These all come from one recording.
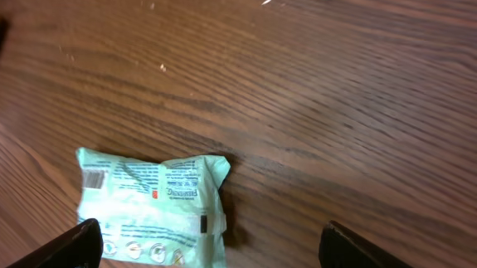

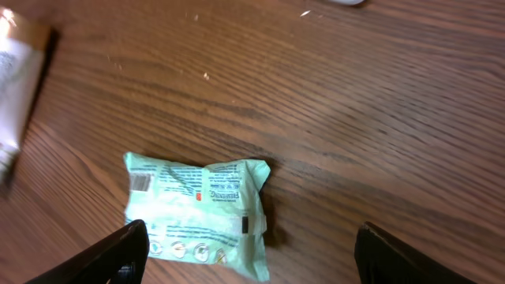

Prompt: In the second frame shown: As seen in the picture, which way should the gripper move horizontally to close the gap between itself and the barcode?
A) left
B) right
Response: A

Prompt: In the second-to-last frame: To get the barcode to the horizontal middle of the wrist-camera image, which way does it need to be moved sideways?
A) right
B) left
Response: A

